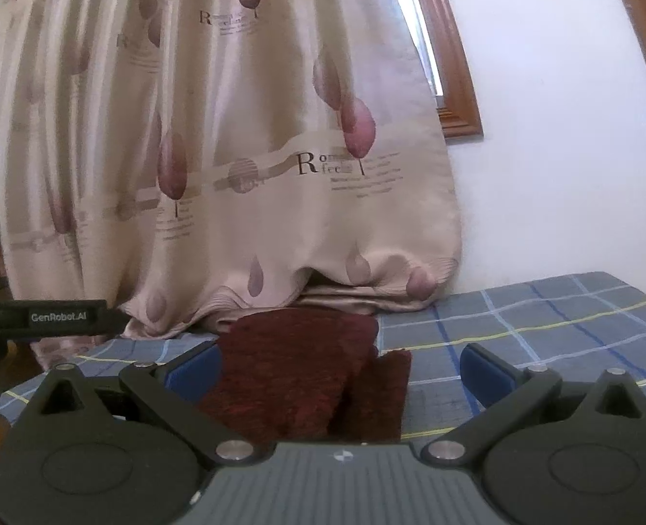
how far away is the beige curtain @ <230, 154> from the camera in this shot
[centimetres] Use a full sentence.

The estimated depth of the beige curtain @ <230, 154> from the camera is 76.3 cm.

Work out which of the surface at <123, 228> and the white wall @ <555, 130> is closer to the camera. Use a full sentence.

Comparing how far the surface at <123, 228> and the white wall @ <555, 130> are from the camera, the nearer is the white wall @ <555, 130>.

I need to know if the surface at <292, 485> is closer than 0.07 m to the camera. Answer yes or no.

yes

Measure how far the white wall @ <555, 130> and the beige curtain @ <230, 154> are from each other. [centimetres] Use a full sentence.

In the real scene, the white wall @ <555, 130> and the beige curtain @ <230, 154> are separated by 70.5 cm, point to point.

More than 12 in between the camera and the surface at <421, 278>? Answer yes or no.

yes

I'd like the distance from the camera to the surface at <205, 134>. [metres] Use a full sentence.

The z-distance from the camera to the surface at <205, 134> is 0.738 m.

